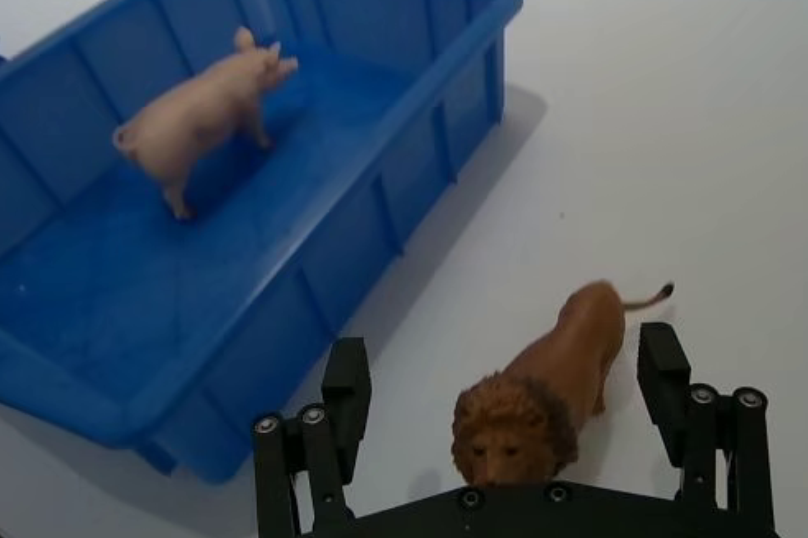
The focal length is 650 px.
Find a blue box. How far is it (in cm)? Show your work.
Position in the image: (142, 329)
Edge pixels: (47, 37), (374, 284)
Span in pixels = √((374 − 47)² + (284 − 37)²) = 410 px
Actual span ≈ 18.0 cm
Distance = focal length × actual span ÷ span in pixels = 650 × 18.0 ÷ 410 = 28.5 cm
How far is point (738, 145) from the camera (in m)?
0.32
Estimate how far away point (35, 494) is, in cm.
22.2
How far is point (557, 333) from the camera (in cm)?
20.0
